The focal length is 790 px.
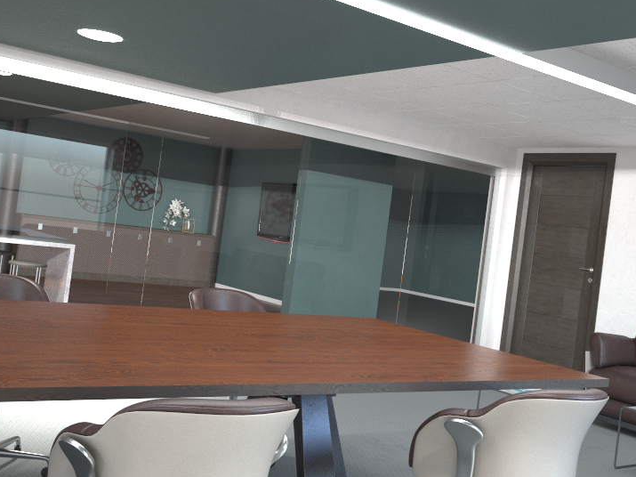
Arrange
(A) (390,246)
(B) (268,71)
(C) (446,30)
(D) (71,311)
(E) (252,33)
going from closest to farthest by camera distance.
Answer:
(D) (71,311)
(C) (446,30)
(E) (252,33)
(B) (268,71)
(A) (390,246)

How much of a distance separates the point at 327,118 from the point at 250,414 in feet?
17.0

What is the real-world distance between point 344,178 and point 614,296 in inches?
102

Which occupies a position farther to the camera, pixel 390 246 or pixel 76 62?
pixel 390 246

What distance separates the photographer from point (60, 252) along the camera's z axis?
543 cm

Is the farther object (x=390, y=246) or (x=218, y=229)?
(x=390, y=246)

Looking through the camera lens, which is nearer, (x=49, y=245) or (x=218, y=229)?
(x=49, y=245)

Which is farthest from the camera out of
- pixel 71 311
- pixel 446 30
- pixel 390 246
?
pixel 390 246

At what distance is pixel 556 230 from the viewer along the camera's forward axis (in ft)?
24.9

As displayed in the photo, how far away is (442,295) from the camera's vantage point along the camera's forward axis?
7645mm

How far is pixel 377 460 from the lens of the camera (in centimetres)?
402

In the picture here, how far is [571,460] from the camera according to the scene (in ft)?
7.58

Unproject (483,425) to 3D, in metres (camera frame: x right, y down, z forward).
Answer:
(0.47, 0.53, 2.27)

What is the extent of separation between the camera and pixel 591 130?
6.34 m

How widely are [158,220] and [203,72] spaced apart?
1.28 meters

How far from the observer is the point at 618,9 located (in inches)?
110

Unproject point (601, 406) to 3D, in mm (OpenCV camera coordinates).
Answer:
(816, 482, 2286)

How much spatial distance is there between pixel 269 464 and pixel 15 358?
2.35ft

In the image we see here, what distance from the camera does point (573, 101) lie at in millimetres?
5270

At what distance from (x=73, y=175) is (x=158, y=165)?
641 millimetres

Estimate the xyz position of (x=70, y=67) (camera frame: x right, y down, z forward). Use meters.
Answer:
(-1.66, -1.15, 5.26)

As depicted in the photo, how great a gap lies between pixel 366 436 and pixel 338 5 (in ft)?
7.99

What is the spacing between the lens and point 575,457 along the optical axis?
91.7 inches
